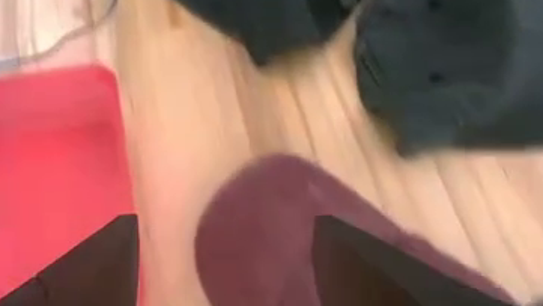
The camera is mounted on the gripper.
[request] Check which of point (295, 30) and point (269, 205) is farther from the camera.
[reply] Point (295, 30).
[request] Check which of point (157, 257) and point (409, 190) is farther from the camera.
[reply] Point (409, 190).
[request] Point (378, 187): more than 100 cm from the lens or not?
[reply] No.
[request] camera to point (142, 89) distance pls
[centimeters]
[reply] About 42.4 cm.
